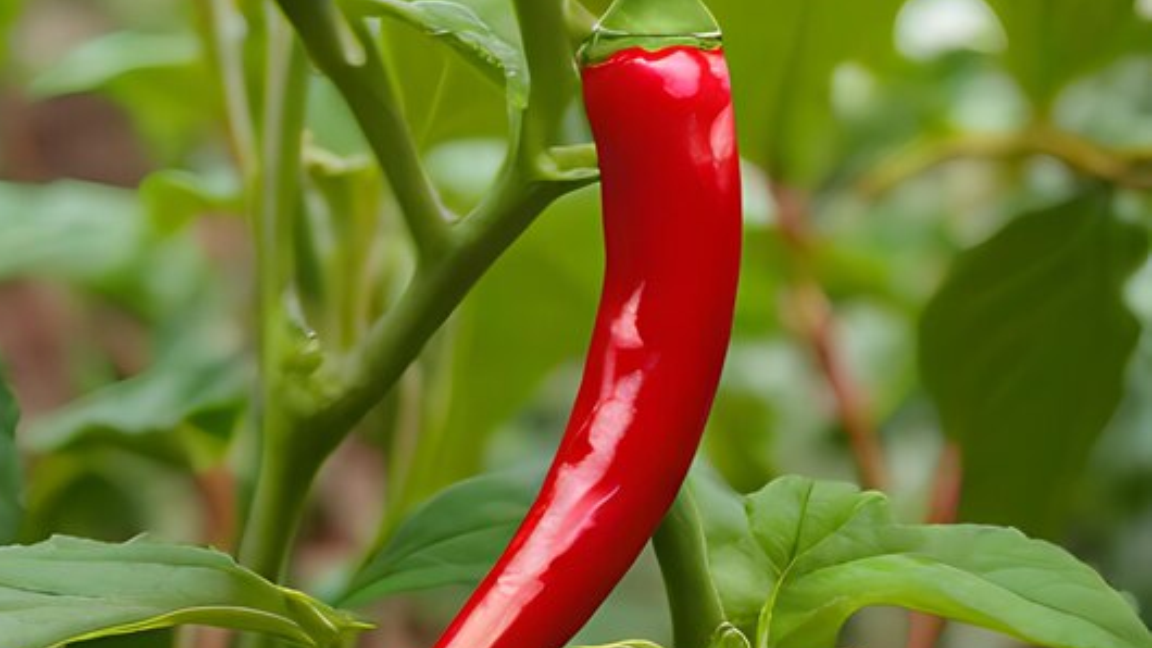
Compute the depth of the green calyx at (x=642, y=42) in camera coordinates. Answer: 31.3 centimetres
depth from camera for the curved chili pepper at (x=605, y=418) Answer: 31.6 centimetres
